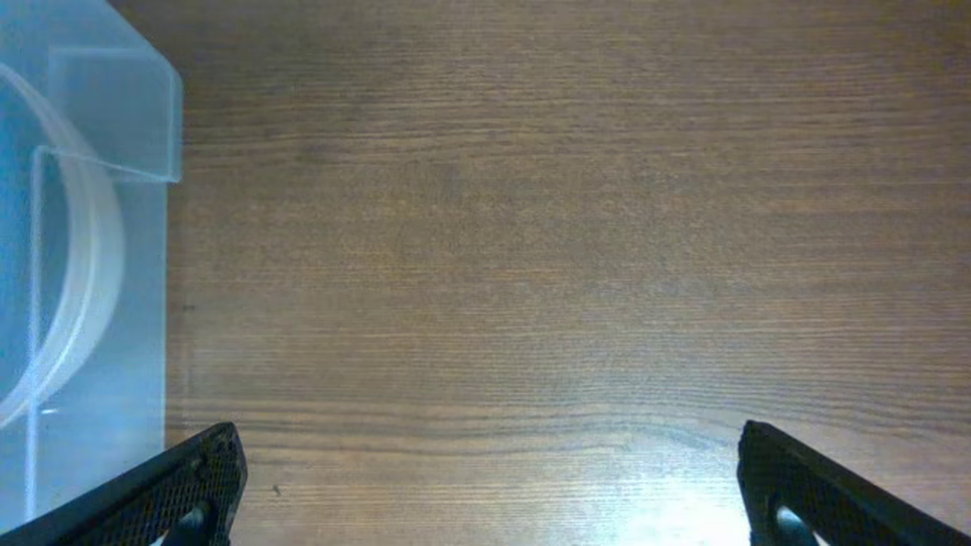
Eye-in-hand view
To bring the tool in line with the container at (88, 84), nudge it left.
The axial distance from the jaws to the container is 0.153 m.
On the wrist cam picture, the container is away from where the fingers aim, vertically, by 0.057 m up.
